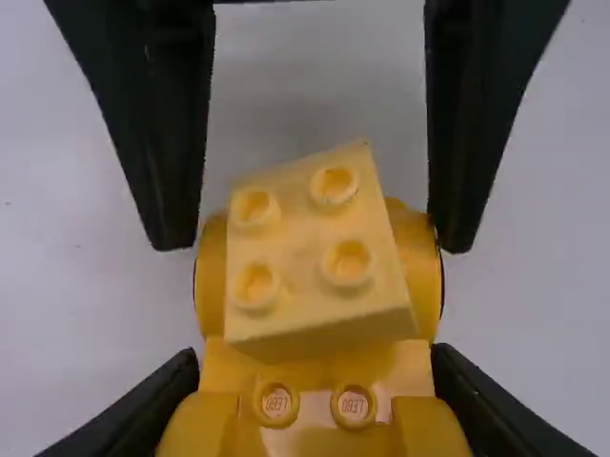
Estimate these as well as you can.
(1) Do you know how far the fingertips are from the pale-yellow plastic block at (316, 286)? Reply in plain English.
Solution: 4.1 cm in a straight line.
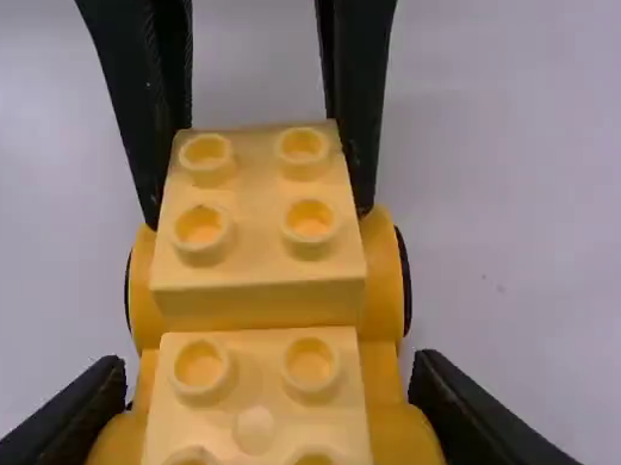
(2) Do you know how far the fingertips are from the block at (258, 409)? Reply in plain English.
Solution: 2.8 cm in a straight line.
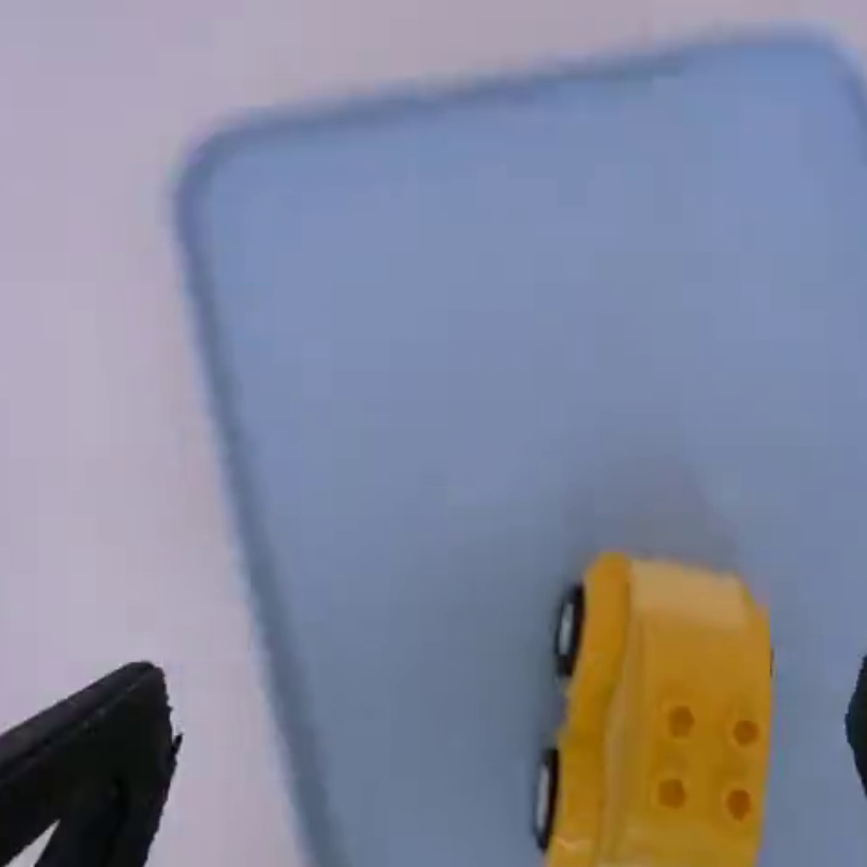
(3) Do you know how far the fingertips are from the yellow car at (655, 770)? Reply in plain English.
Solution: 7.8 cm in a straight line.
